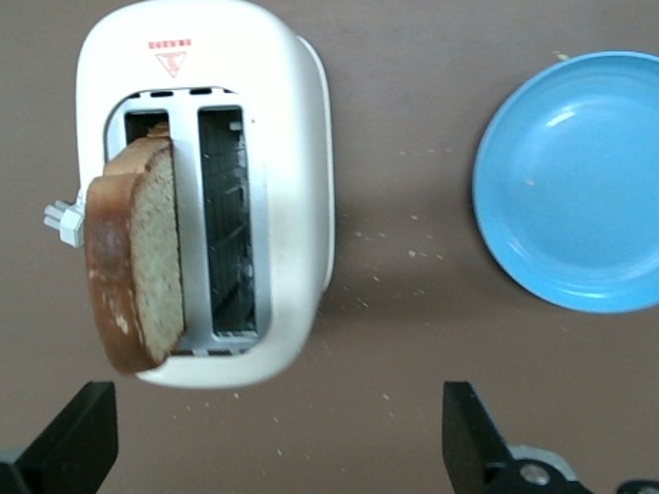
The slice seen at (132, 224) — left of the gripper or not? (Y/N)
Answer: Y.
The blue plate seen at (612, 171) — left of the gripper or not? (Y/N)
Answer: N.
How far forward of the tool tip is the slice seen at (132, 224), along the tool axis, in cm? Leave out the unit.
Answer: 7.7
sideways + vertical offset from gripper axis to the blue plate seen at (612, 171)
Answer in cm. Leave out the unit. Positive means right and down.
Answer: [24.1, -4.9]
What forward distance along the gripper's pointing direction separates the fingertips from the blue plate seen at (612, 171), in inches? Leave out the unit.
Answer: 10.7
